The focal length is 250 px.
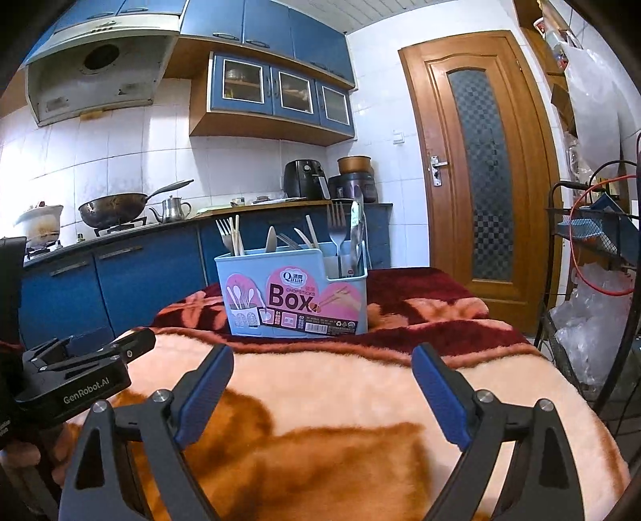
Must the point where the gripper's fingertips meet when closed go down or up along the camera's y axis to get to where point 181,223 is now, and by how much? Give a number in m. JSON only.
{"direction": "up", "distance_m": 0.214}

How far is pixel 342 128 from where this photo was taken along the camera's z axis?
148.6 cm

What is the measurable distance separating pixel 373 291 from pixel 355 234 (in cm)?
15.8

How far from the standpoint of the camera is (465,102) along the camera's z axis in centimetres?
96.3

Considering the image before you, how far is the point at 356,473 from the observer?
10.9cm

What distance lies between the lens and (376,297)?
40.5 cm

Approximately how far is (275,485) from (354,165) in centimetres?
161.0

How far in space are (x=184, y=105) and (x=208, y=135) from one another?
0.264 m

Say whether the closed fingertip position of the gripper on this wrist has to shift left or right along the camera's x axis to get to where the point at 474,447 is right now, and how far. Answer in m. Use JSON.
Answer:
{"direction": "right", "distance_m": 0.041}

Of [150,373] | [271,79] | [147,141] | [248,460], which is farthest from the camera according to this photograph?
[271,79]

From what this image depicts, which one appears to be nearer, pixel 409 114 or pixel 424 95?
pixel 424 95

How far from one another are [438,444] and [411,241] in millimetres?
1567

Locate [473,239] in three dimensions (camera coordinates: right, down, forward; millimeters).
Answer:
(865, -223, 1196)

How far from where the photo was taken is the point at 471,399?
6.6cm

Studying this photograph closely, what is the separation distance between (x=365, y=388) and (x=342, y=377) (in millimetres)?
27

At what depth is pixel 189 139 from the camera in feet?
3.524

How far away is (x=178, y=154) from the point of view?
3.456ft

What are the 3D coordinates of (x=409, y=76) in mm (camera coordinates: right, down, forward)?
(565, -1289, 1102)

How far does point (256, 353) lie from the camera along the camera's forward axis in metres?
0.259

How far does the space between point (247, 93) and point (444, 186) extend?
119.9 cm

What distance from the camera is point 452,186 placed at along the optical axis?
118.0 cm

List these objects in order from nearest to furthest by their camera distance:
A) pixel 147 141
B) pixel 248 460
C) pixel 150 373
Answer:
pixel 248 460
pixel 150 373
pixel 147 141

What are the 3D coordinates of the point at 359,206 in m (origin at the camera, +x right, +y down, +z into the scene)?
(0.049, -0.092, 0.305)

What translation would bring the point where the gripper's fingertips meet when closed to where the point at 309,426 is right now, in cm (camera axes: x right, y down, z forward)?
(-1.0, 7.0, 2.5)

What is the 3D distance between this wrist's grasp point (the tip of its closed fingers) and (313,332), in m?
0.168

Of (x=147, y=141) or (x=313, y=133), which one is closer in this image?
(x=147, y=141)

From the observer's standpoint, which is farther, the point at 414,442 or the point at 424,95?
the point at 424,95
